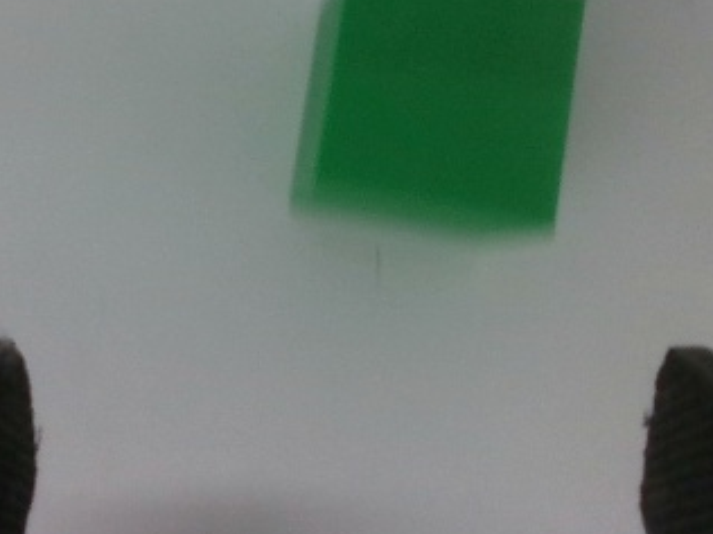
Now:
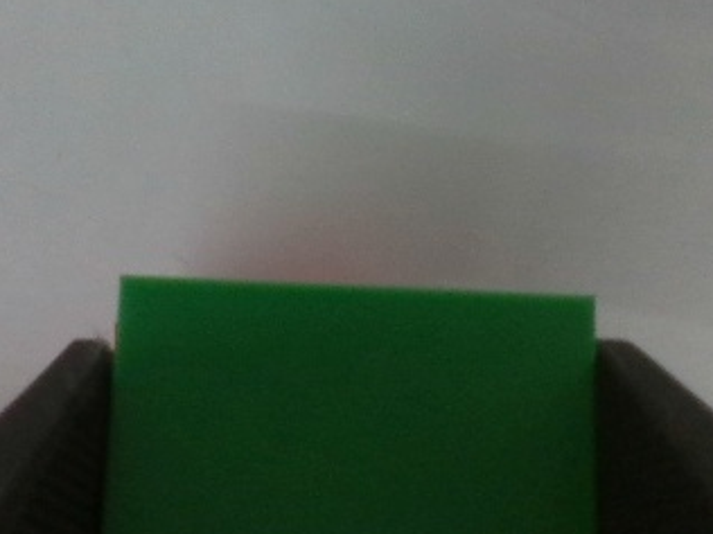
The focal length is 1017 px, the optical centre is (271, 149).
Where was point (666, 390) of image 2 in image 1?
on the gripper
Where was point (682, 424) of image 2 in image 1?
on the gripper
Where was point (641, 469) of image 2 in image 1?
on the gripper
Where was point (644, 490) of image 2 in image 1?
on the gripper
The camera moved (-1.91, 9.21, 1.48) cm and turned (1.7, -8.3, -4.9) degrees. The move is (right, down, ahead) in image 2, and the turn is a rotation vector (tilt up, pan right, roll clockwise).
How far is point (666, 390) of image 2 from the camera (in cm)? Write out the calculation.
Match in image 1: it moves with the camera, so can't triangulate
Depth ≈ 10.4 cm
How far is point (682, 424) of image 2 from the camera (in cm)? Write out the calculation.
Match in image 1: it moves with the camera, so can't triangulate
Depth ≈ 9.6 cm
